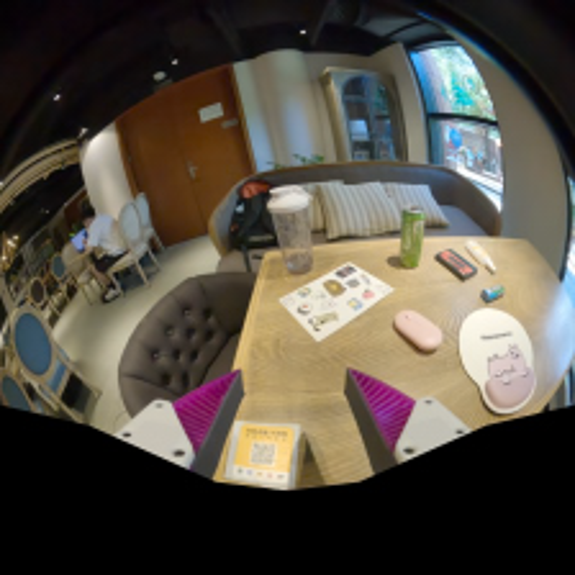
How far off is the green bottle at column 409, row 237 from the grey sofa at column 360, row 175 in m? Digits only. 1.120
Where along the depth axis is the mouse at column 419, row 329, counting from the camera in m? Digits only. 0.336
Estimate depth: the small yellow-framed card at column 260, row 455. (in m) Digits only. 0.243
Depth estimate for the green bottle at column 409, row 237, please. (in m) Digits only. 0.460
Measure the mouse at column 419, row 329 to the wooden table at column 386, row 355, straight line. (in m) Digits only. 0.075
